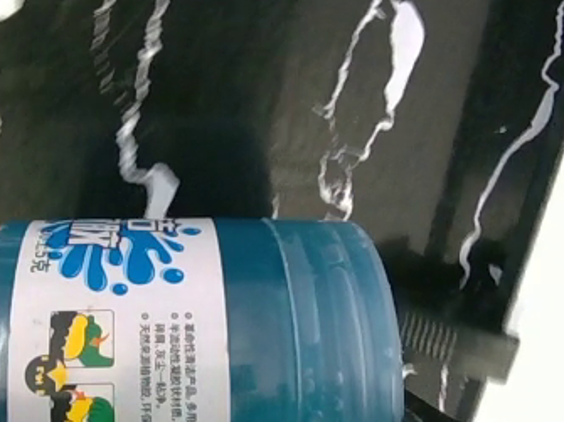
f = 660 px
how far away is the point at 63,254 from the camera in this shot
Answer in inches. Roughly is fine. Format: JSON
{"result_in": 4}
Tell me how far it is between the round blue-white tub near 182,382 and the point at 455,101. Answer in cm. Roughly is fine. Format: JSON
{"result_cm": 12}
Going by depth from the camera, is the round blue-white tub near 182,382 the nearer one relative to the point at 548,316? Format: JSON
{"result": true}
